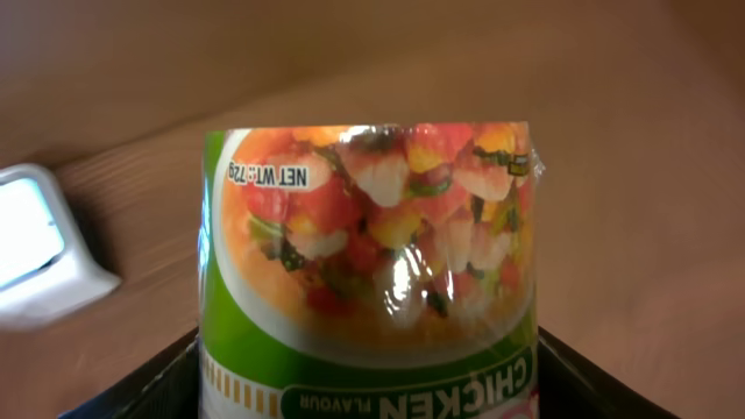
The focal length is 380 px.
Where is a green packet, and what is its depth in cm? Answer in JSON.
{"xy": [368, 278], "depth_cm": 6.0}
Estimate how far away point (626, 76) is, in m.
0.501
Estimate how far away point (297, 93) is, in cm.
47.3
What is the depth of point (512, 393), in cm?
6.8
